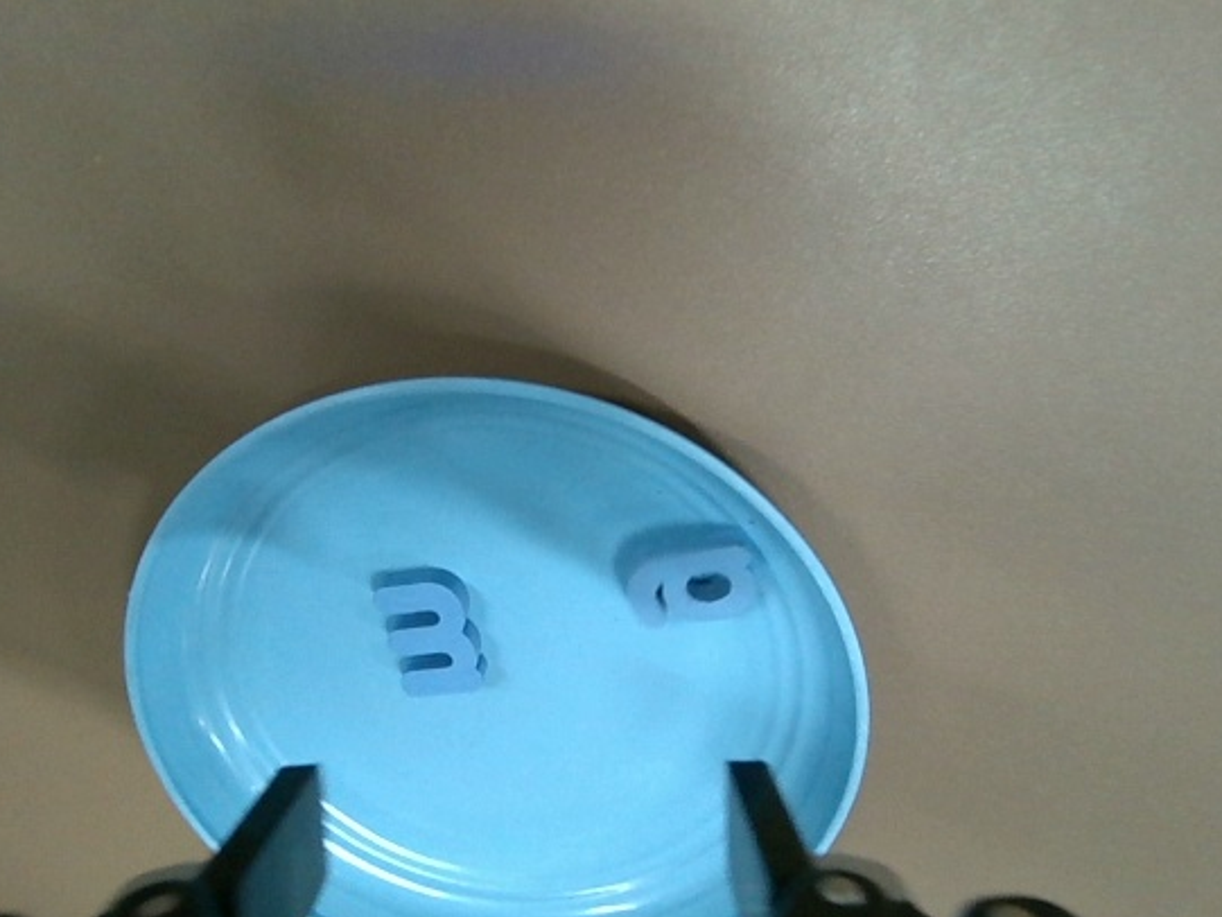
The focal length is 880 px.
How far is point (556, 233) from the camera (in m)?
0.198
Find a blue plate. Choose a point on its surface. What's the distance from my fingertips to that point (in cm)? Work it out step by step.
Where the fingertips would meet: pixel (526, 789), depth ≈ 16.4 cm
Blue plate: pixel (525, 811), depth ≈ 26.3 cm
Forward = object depth - fingertip depth = 26.3 - 16.4 = 9.9 cm
Right of the fingertips ≈ -0.7 cm
Down from the fingertips ≈ 4.3 cm
Distance = √(forward² + right² + down²) = √(9.9² + (-0.7)² + 4.3²) = 10.8 cm
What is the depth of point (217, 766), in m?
0.255
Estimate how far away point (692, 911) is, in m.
0.253
